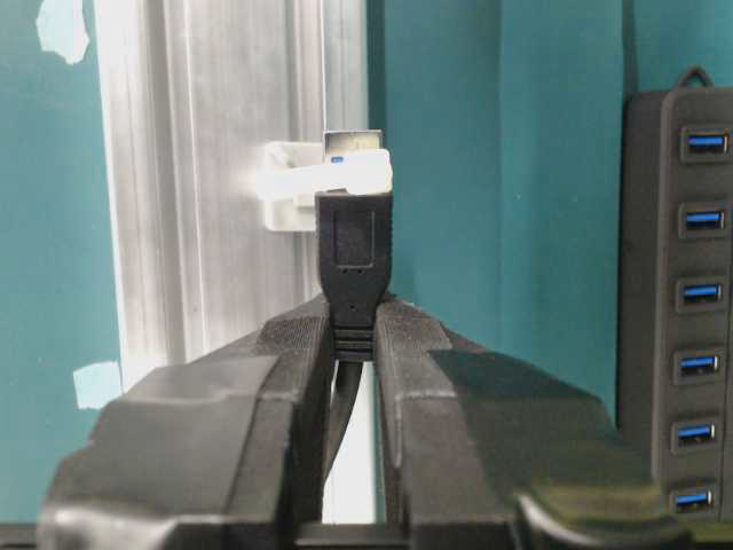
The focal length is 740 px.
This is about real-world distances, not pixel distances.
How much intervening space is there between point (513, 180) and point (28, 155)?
0.428ft

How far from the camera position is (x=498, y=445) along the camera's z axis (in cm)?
7.4

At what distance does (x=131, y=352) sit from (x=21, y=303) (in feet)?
0.11

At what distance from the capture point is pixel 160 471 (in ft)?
0.22

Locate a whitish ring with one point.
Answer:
[326,177]

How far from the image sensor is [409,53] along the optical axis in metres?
0.20

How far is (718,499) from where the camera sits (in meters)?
0.22

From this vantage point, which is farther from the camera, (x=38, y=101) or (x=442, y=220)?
(x=442, y=220)

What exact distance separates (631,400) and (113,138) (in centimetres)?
16.4

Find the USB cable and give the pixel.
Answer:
[353,241]

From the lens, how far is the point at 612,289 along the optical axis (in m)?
0.23

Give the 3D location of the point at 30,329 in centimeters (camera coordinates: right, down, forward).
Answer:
(-8.6, 1.1, 19.3)

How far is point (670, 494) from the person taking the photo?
0.22 m

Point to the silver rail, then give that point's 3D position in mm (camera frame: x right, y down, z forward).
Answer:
(205,229), at (-39, -14, 185)

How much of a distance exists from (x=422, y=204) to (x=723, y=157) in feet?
0.28

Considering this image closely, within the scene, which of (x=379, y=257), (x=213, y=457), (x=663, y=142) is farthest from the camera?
(x=663, y=142)

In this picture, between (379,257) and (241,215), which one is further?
(241,215)

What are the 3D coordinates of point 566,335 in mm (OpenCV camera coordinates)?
(62, 15, 225)

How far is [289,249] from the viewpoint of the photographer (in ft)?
0.62

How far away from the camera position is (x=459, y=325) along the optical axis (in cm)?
21.7
